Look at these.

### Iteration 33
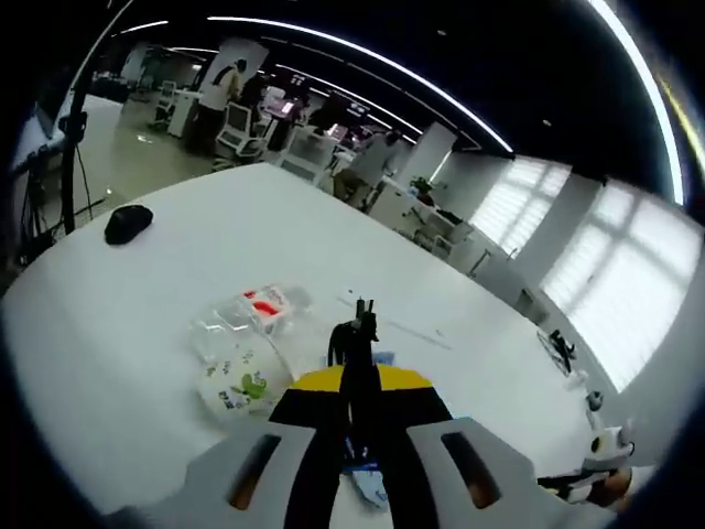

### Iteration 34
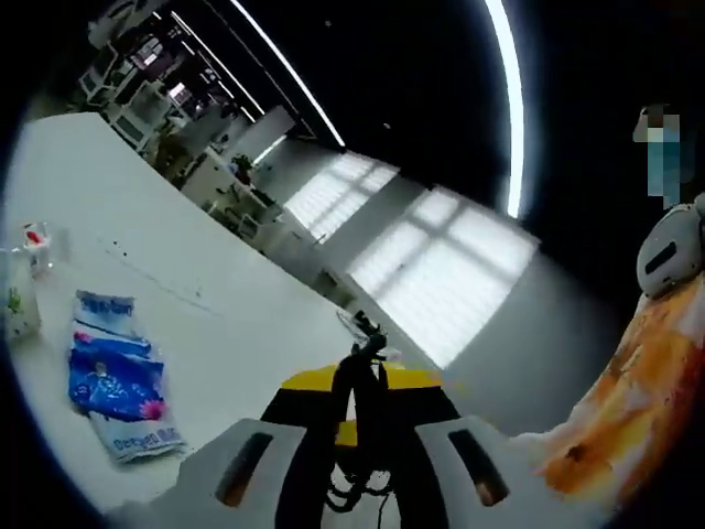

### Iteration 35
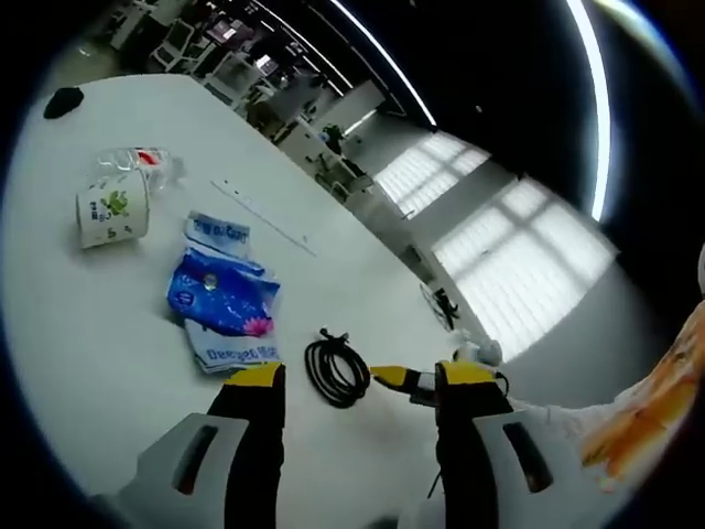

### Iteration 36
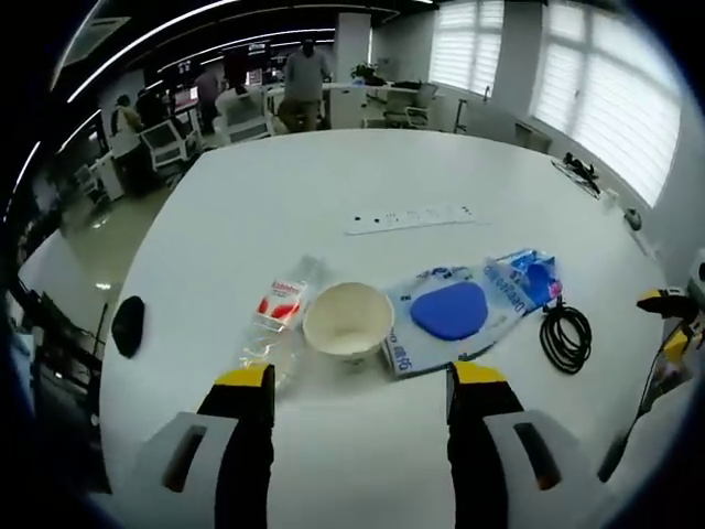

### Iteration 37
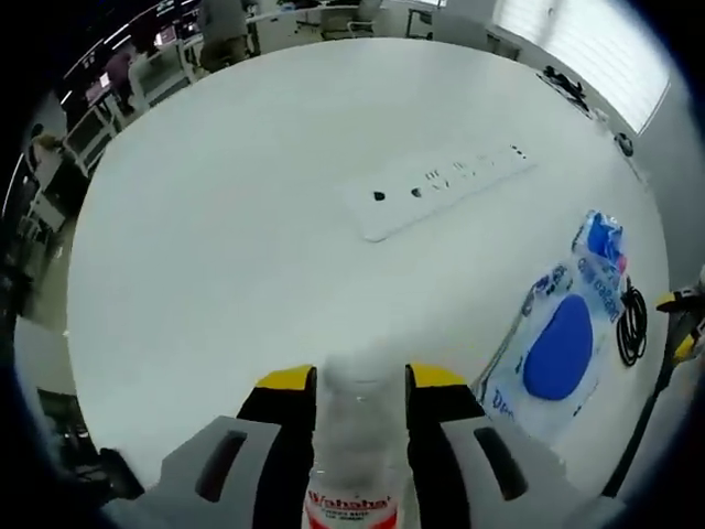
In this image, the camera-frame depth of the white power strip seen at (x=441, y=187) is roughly 200 mm.
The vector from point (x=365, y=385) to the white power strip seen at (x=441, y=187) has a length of 177 mm.
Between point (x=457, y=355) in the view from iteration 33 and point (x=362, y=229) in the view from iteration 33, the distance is 508 mm.
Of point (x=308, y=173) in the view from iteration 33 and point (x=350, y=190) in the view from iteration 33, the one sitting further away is point (x=350, y=190) in the view from iteration 33.
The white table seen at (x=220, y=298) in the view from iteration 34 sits 498 mm from the camera.
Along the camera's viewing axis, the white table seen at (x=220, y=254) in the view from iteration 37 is 165 mm out.
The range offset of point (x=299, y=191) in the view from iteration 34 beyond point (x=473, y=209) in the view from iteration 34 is 1879 mm.
